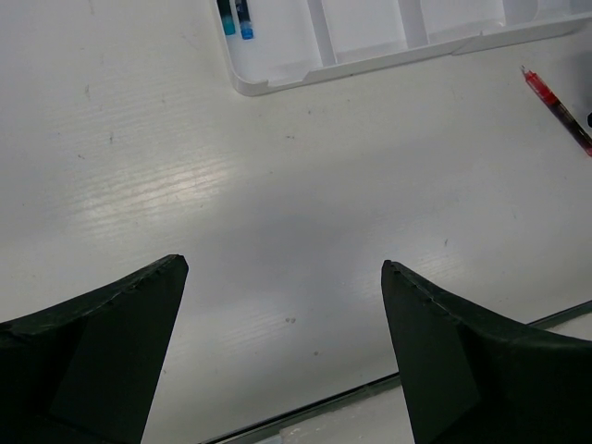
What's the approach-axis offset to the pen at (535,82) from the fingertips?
Approximately 24.5cm.
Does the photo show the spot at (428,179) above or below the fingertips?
Above.
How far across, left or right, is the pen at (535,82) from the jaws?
Right by 23.3cm.
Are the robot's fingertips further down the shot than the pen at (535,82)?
Yes.
